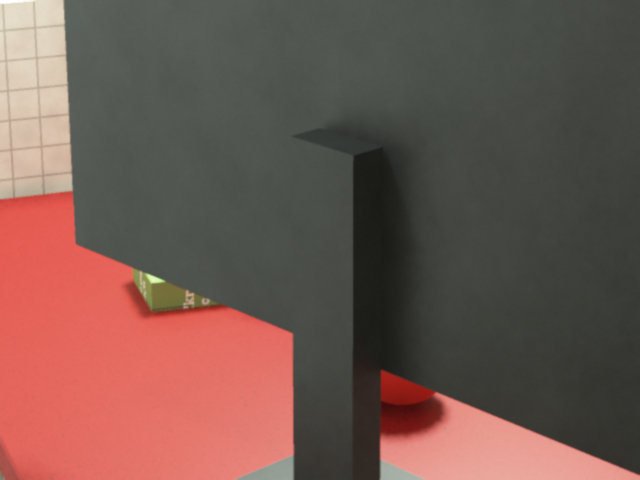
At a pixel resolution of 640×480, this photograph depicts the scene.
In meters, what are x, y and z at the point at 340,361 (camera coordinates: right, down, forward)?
(0.013, 0.076, 1.229)

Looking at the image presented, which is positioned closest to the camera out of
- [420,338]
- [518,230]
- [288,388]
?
[518,230]

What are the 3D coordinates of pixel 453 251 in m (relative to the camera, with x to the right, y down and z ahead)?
(0.079, 0.007, 1.171)

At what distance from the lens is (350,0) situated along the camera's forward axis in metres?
1.18

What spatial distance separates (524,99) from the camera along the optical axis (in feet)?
3.61

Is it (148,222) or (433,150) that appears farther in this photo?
(148,222)

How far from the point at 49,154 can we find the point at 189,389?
1.699ft

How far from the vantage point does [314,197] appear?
3.970 feet

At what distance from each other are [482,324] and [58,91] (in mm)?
896

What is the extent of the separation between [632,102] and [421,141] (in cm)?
16.3

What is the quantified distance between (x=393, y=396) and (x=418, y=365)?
270 millimetres

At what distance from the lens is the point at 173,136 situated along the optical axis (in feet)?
4.41

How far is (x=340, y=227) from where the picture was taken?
1199mm

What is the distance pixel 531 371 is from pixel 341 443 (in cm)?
15.7

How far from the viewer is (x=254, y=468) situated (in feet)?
4.62

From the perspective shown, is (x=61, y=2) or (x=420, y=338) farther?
(x=61, y=2)

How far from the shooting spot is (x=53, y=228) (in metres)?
1.89

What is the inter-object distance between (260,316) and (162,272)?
0.10 m

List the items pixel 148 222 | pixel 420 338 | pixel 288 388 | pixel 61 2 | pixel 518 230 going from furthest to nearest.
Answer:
pixel 61 2, pixel 288 388, pixel 148 222, pixel 420 338, pixel 518 230

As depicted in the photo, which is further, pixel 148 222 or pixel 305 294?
pixel 148 222

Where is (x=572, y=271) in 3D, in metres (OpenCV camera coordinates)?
(0.141, 0.018, 1.105)

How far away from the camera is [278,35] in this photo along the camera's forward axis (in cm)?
123.9

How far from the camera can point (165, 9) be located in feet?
4.32
